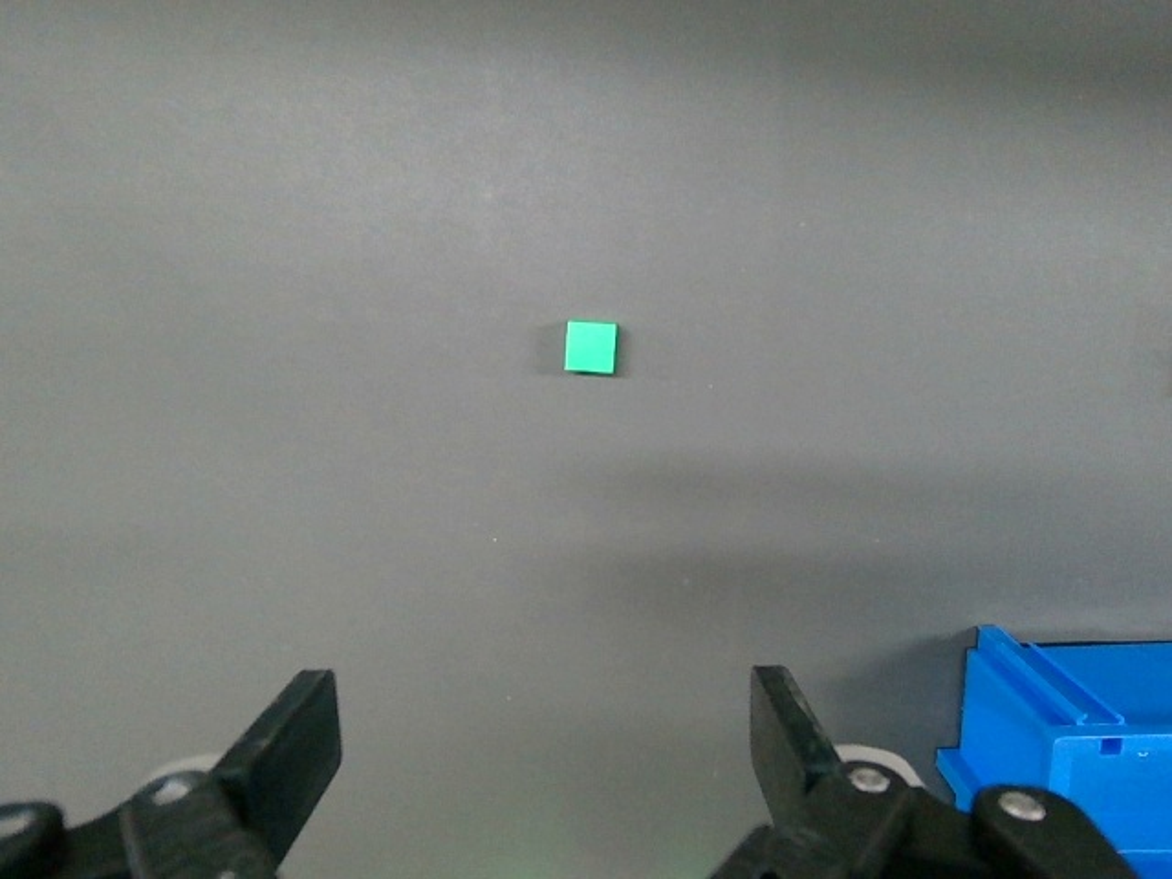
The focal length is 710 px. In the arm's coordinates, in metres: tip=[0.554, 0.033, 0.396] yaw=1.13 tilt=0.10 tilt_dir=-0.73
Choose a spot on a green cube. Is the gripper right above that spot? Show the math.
Green cube: pixel (592, 343)
Where the gripper would land: (593, 431)
Offset right in the image ≈ 0.001 m
Offset up in the image ≈ 0.070 m
Image right, in the arm's axes = (cos(yaw), sin(yaw)) = (cos(1.13), sin(1.13)) = (0.427, 0.904)
Image up, in the arm's axes = (-sin(yaw), cos(yaw)) = (-0.904, 0.427)
Move = offset right × image right + offset up × image up = 0.001 × (0.427, 0.904) + 0.070 × (-0.904, 0.427) = (-0.063, 0.031) m
Target = tip + move = (0.554, 0.033) + (-0.063, 0.031) = (0.491, 0.064) m
Distance to move = √((-0.063)² + 0.031²) = 0.070 m
Lined up (within 0.02 m)? 0.070 ≥ 0.02, so no
